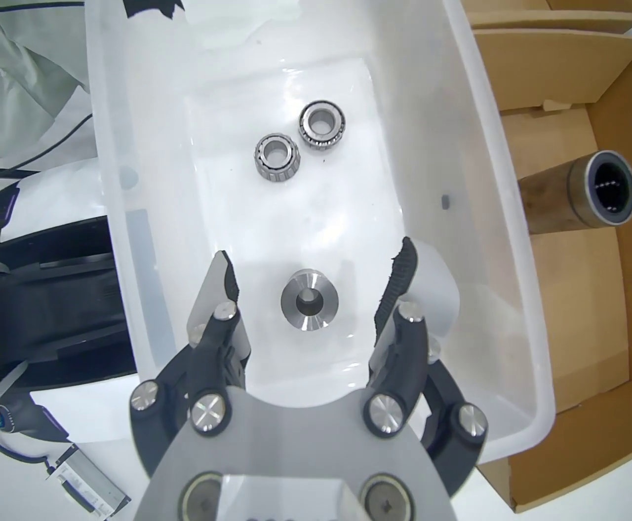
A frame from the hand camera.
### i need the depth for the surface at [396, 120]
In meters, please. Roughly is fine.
About 0.19 meters.

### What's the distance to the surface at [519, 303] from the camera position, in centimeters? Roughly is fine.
About 11 centimeters.

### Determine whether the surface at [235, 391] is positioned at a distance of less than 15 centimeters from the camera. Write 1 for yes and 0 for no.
1

